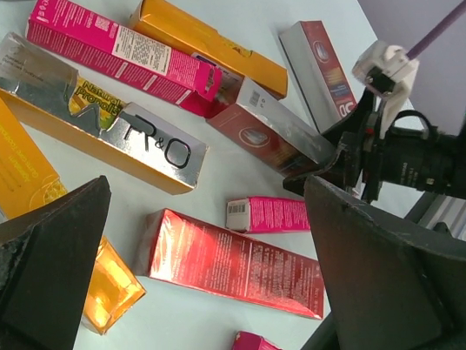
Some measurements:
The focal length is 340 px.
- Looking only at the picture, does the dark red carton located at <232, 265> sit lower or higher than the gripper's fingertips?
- lower
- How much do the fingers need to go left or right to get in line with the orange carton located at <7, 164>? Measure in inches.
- left 5.1 inches
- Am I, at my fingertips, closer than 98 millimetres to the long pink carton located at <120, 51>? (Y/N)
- N
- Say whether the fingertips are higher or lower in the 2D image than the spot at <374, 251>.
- higher
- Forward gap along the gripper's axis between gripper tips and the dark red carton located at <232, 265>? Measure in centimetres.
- 2.8 centimetres
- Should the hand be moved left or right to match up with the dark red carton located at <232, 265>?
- right
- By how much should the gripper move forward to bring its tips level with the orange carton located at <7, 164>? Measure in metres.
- 0.051 metres
